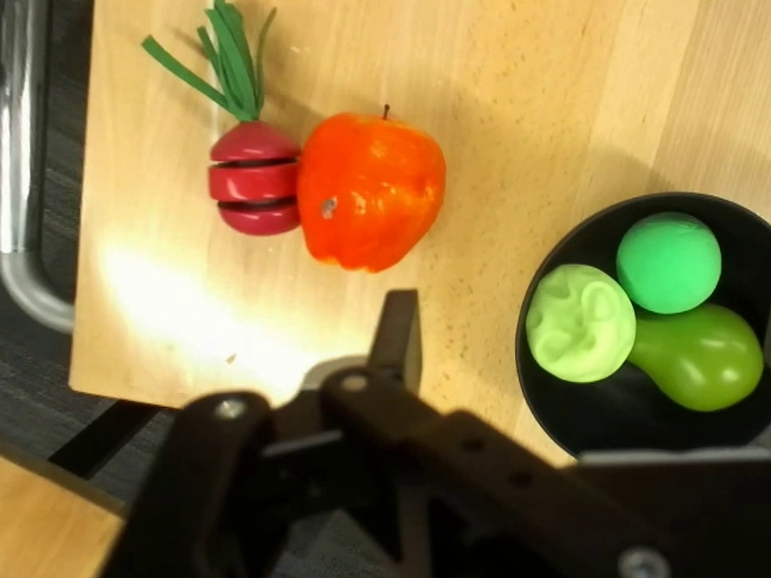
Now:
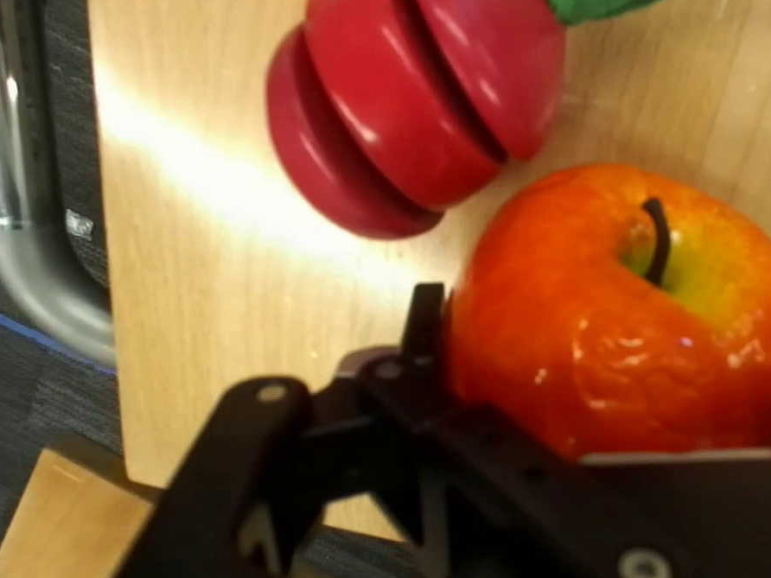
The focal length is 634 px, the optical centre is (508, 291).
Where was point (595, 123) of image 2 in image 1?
hidden
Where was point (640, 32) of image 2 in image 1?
hidden
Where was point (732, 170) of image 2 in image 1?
hidden
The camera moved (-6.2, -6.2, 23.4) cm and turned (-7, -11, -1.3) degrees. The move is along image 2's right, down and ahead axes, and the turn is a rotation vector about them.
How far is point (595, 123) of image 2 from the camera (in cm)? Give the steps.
Same point in image 1: hidden, so can't triangulate
Depth by eye ≈ 16.1 cm
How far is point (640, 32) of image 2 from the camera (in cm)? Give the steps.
Same point in image 1: hidden, so can't triangulate
Depth by eye ≈ 15.2 cm
